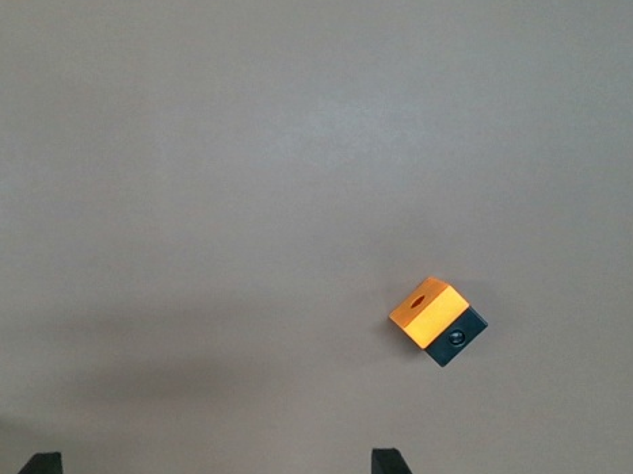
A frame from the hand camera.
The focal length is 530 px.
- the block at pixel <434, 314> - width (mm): 85
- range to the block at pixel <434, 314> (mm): 579
